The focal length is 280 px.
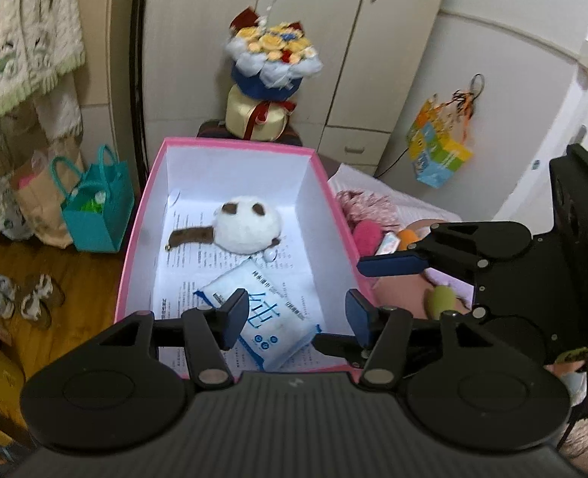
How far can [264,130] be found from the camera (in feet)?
2.595

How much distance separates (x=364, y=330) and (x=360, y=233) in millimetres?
288

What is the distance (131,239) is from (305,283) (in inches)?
8.59

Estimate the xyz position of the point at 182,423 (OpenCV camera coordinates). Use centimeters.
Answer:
(-2.2, 3.8, 4.5)

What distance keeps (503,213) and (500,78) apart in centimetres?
43.8

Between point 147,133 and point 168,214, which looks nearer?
point 168,214

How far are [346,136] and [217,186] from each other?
90.4 cm

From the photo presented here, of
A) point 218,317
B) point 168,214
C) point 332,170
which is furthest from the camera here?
point 332,170

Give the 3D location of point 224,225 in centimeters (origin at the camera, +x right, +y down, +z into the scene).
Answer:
(-8.4, -1.6, 33.1)

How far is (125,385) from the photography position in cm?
5.2

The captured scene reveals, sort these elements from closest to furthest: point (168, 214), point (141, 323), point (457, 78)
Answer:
1. point (141, 323)
2. point (168, 214)
3. point (457, 78)

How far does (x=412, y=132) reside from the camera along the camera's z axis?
36.90 inches

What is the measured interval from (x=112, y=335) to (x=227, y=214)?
258 mm

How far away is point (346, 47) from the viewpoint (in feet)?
2.715

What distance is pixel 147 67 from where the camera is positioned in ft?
2.295

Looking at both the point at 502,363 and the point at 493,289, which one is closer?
the point at 502,363

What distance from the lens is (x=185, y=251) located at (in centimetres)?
34.4

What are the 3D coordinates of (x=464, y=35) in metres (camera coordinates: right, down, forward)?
(0.635, -0.746, 0.693)

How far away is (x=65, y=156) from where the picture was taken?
28.83 inches

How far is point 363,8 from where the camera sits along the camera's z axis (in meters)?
0.711

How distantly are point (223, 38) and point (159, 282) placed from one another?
0.801 meters

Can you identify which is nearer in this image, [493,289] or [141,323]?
[141,323]

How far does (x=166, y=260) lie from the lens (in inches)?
12.85
